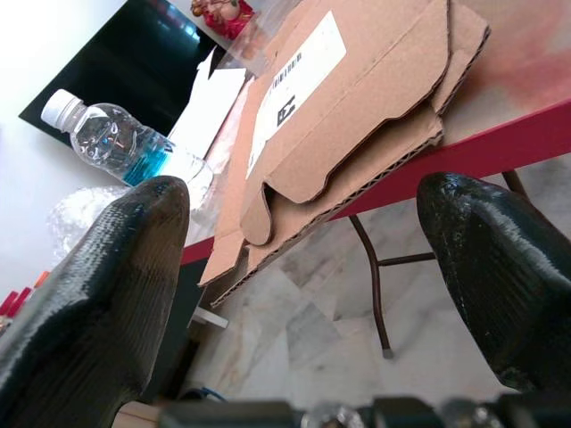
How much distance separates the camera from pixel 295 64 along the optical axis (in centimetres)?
24.2

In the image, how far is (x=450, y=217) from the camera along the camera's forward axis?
78 millimetres

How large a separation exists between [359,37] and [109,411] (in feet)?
0.570

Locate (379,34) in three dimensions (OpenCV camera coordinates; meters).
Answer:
(0.039, -0.074, 0.148)

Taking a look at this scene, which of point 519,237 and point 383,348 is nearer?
point 519,237

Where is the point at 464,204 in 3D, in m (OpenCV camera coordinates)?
(0.037, -0.002, 0.074)

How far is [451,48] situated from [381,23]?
0.182 feet

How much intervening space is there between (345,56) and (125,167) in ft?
1.053

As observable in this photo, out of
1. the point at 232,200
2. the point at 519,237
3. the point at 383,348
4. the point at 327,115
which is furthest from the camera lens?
the point at 383,348

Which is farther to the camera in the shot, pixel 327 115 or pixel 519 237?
pixel 327 115

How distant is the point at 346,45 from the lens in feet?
0.594

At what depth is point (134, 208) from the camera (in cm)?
7.0

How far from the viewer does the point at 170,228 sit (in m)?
0.079

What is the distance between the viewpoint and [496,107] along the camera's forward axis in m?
0.113

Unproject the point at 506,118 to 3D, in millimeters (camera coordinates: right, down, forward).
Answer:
(66, -29, 108)

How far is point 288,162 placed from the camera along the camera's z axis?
159mm

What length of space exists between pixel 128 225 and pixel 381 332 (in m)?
0.950

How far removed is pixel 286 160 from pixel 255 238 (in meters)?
0.039

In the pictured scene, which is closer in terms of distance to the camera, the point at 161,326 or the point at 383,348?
the point at 161,326

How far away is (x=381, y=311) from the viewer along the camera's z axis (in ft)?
3.134

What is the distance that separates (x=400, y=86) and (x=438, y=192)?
0.048 metres

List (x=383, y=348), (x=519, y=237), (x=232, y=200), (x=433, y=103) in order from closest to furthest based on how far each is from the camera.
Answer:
1. (x=519, y=237)
2. (x=433, y=103)
3. (x=232, y=200)
4. (x=383, y=348)

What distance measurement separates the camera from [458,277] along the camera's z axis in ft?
0.266
